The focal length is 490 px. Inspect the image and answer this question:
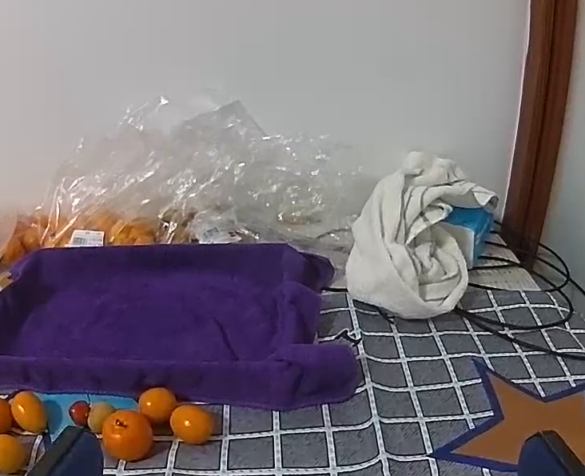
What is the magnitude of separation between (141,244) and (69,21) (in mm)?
335

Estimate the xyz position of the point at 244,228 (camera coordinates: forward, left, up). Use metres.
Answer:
(0.619, 0.060, 0.012)

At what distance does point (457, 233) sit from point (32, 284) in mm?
518

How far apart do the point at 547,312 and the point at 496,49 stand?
0.388 m

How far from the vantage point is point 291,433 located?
0.381 m

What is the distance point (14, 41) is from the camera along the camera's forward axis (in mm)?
591

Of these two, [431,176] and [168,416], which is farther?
[431,176]

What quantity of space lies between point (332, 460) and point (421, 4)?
583 millimetres

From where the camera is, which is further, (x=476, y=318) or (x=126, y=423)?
(x=476, y=318)

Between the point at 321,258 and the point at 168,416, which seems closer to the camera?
the point at 168,416

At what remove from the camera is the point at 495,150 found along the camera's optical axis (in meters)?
0.721

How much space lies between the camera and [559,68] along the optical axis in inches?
23.79

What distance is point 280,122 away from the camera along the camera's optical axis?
0.686 m

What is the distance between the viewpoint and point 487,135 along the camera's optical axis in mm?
710

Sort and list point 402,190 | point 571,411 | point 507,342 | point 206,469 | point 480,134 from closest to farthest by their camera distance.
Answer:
point 206,469 → point 571,411 → point 507,342 → point 402,190 → point 480,134

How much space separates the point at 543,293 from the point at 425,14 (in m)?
0.408

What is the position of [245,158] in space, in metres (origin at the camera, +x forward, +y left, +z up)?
(0.643, 0.061, 0.104)

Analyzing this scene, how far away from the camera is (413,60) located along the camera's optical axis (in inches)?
25.79

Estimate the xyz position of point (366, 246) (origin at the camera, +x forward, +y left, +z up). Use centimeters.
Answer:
(53.8, -8.1, -0.8)

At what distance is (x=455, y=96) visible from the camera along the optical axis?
0.680 metres

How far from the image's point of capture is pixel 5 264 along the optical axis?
596mm

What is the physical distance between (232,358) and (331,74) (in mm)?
412

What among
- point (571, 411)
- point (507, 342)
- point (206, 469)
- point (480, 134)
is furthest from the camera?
point (480, 134)
